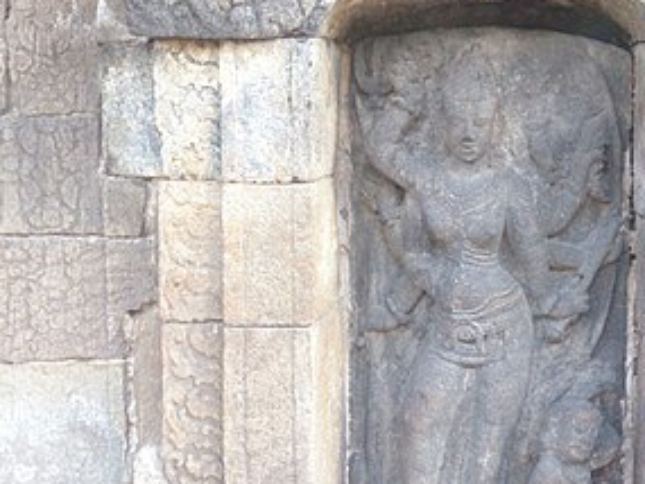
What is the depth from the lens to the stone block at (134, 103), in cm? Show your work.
Edges: (127, 44), (132, 177)
True size across the line of sight ≈ 38.3 cm
Apparent size = √((132 − 127)² + (177 − 44)²) = 133 px
Focal length ≈ 1280 px
Distance = focal length × true size / apparent size = 1280 × 38.3 / 133 = 368.6 cm
